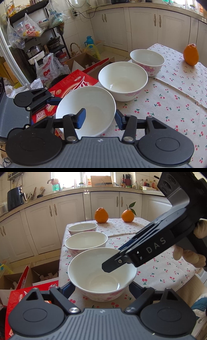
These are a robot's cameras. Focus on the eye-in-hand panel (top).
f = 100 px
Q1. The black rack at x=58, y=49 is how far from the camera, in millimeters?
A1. 1148 mm

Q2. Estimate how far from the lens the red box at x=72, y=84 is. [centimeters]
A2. 54 cm

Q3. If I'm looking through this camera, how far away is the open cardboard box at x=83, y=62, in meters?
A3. 1.03 m

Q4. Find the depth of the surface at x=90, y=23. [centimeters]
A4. 150 cm

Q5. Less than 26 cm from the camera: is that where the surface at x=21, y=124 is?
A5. yes

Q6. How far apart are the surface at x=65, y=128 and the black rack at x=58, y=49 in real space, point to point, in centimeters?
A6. 134 cm

